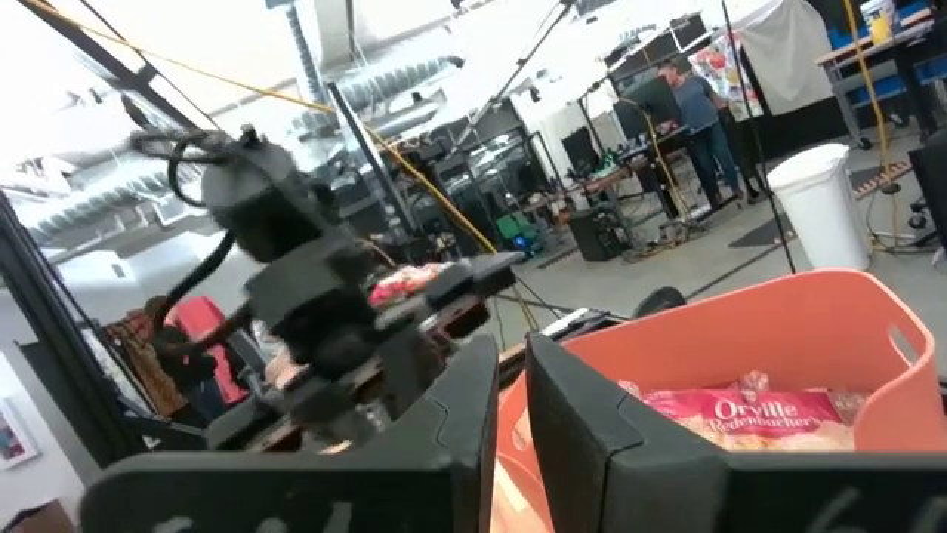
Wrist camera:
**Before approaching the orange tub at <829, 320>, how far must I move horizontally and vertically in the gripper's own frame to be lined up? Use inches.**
Right by 10.2 in / down by 4.2 in.

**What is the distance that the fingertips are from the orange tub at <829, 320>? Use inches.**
Approximately 14.1 in.

